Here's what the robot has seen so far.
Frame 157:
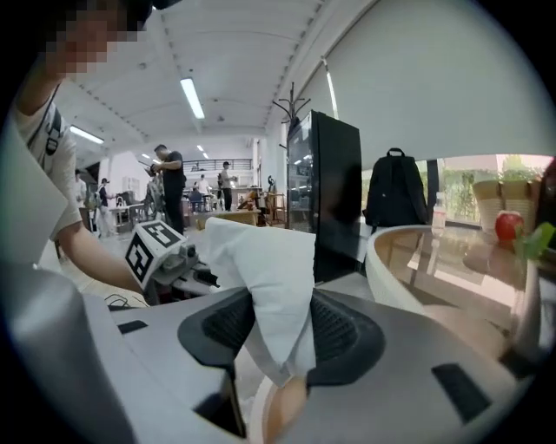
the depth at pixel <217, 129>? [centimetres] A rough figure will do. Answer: 321
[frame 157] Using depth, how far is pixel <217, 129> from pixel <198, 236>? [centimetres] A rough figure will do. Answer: 323
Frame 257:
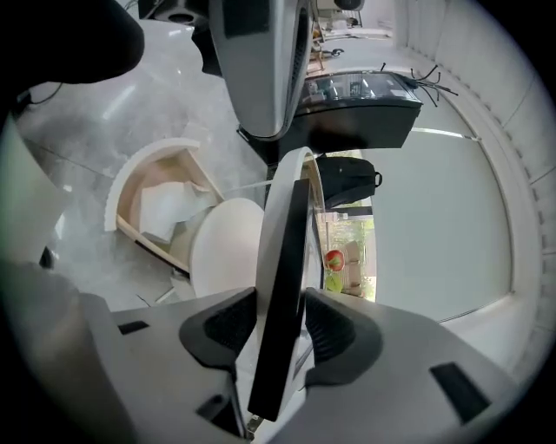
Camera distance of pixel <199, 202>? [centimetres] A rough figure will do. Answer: 37
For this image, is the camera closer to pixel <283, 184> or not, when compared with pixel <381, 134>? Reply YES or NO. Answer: YES
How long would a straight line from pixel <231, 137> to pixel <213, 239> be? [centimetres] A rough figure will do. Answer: 66
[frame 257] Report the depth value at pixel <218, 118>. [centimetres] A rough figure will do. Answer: 57
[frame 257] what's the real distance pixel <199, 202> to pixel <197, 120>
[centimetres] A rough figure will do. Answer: 43
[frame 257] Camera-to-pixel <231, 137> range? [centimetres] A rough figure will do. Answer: 68
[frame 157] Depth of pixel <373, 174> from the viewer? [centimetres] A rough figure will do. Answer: 74
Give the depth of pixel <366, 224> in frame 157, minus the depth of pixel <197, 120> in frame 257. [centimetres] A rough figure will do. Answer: 27
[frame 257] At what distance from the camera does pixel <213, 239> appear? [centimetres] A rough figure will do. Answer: 33
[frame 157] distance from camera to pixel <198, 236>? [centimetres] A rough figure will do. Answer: 209
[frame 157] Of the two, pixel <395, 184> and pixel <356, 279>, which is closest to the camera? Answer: pixel <395, 184>
